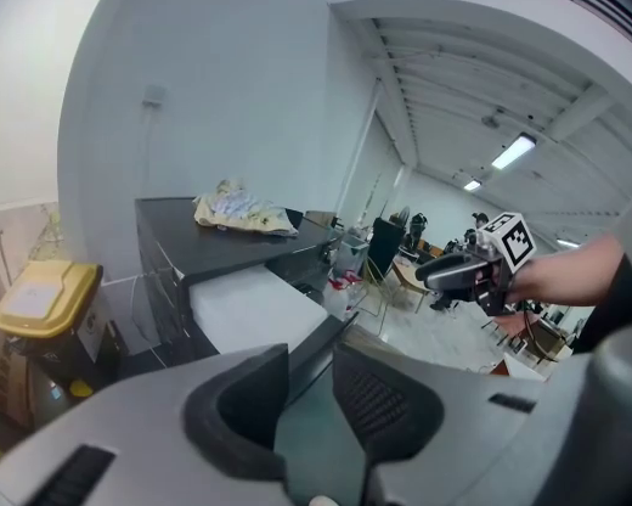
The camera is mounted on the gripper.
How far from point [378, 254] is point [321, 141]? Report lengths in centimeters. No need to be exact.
Roughly 200 centimeters.

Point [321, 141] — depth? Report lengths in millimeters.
Roughly 1448 millimeters.

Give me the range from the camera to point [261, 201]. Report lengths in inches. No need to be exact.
Roughly 24 inches.

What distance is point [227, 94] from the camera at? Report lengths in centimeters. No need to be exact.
Roughly 69 centimeters.

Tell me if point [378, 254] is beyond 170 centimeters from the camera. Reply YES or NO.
YES.

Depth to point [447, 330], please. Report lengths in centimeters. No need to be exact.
Roughly 233 centimeters.

